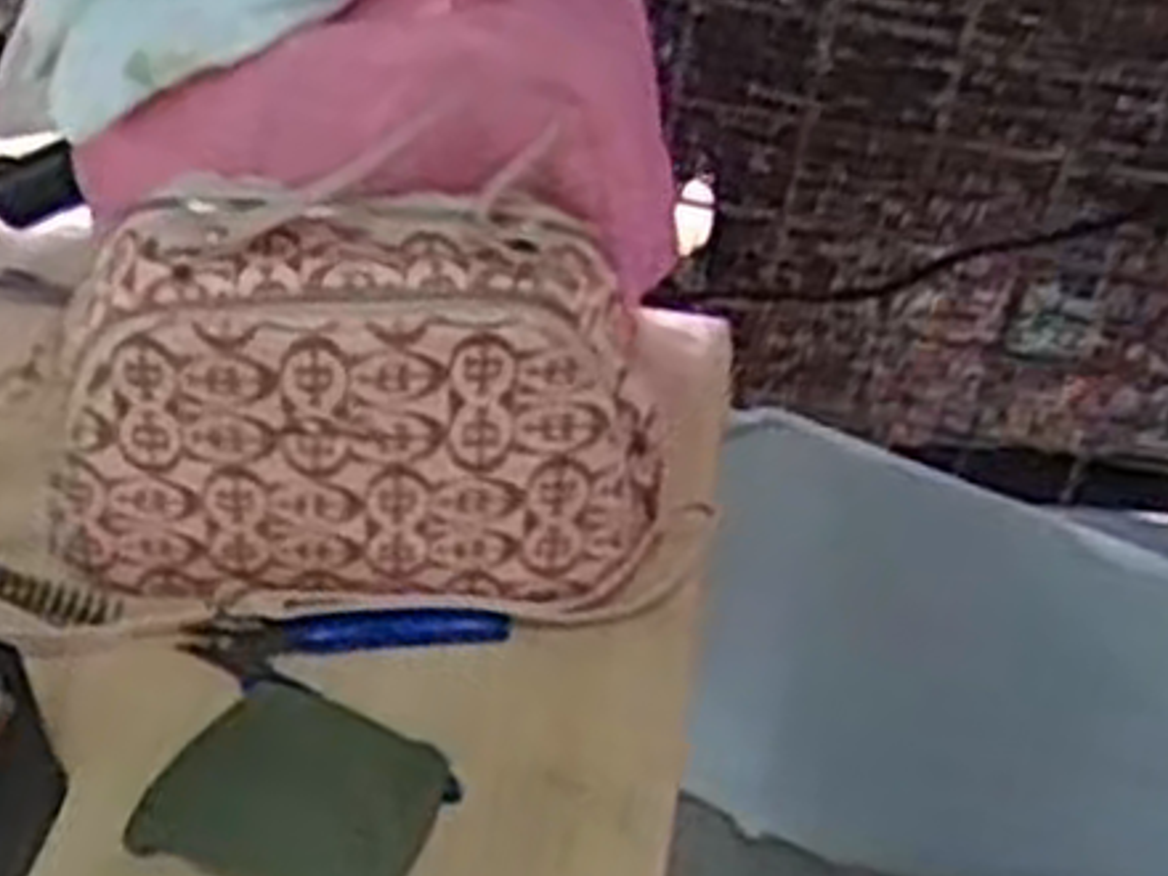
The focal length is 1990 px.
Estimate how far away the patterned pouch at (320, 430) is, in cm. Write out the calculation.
Edge pixels: (61, 403), (654, 407)
Real size: about 22.2 cm
Size in the image = sqrt((654 - 61)^2 + (407 - 403)^2) = 593 px
Distance from the camera = focal length * real size / size in the image = 1990 * 22.2 / 593 = 74.5 cm
